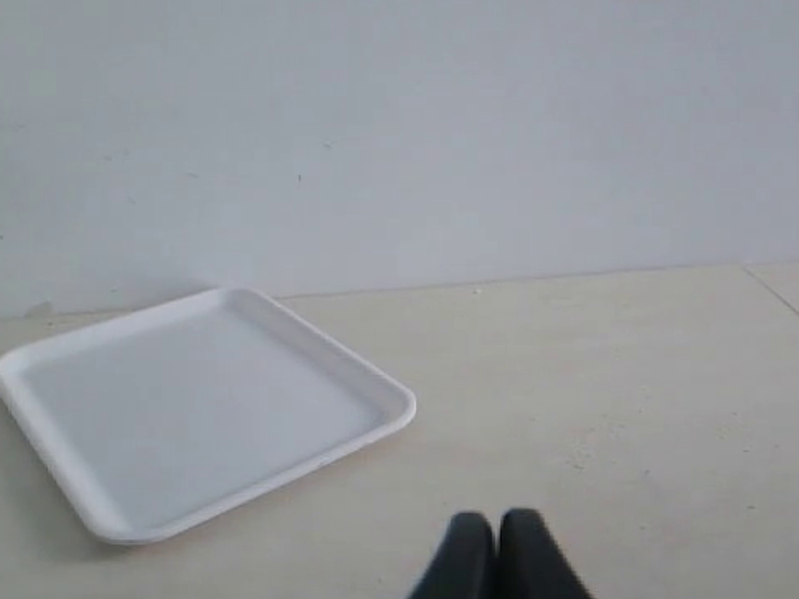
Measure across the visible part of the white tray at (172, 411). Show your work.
True span: about 19.6 cm
Edges: (46, 464), (326, 335)
Span in pixels = sqrt((326 - 46)^2 + (464 - 335)^2) = 308 px
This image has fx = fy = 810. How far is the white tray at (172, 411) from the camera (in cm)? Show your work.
Depth = focal length * true span / span in pixels = 810 * 19.6 / 308 = 51.5 cm
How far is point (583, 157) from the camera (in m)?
0.663
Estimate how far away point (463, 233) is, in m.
0.679
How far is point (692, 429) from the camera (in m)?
0.510
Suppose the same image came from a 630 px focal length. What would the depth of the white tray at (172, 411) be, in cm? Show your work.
Depth = focal length * true span / span in pixels = 630 * 19.6 / 308 = 40.1 cm
